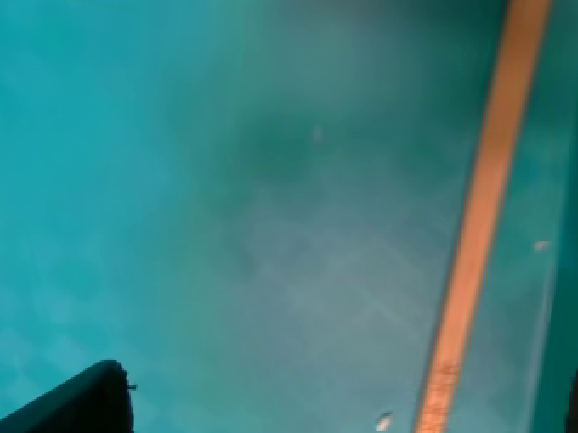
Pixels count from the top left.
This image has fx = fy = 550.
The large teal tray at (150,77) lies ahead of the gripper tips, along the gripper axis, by 0.049 m.
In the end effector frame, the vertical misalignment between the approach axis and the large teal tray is 0.044 m up.
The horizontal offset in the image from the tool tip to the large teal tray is 0.043 m to the left.
